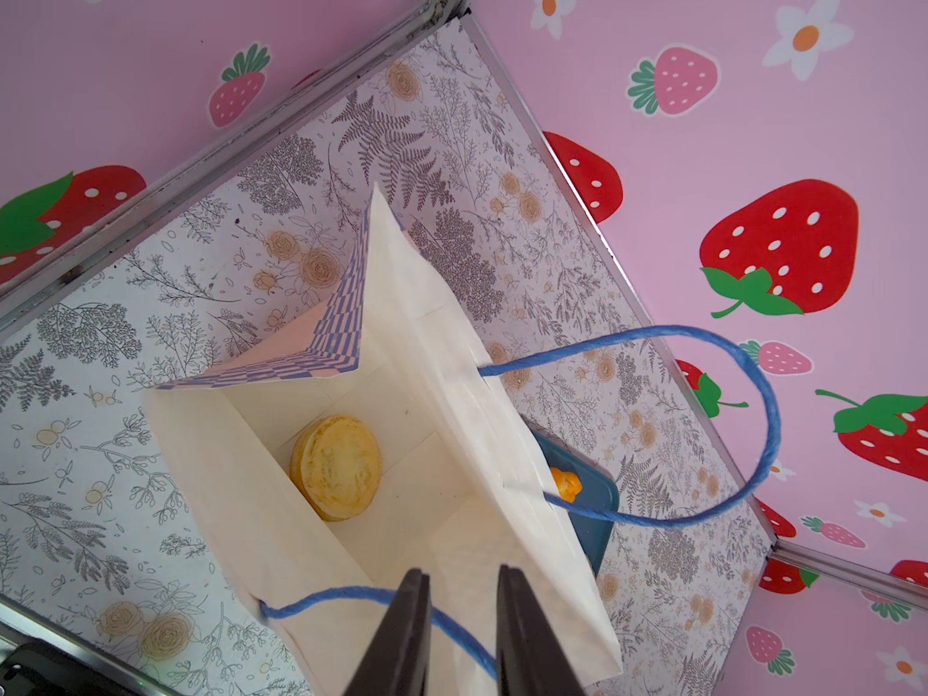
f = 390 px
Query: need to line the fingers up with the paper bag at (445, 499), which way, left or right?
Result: My answer: left.
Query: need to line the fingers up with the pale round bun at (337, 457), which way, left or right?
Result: My answer: left.
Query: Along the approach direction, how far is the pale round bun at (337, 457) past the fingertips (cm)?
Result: The pale round bun at (337, 457) is 22.6 centimeters ahead.
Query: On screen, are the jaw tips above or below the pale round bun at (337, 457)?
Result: In the picture, the jaw tips are below the pale round bun at (337, 457).
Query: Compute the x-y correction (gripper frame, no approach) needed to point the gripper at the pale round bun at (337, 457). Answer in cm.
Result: To line the gripper up with the pale round bun at (337, 457) in its own frame, it should move 12.4 centimeters to the left and 15.3 centimeters down.
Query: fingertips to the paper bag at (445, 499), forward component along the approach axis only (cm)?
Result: 28.8 centimeters in the pointing direction.
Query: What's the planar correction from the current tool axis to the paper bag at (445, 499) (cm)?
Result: The alignment correction needed for the paper bag at (445, 499) in the gripper's own frame is 2.9 centimeters to the left and 26.4 centimeters down.
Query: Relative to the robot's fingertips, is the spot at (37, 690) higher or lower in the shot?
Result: In the shot, the spot at (37, 690) appears lower than the robot's fingertips.
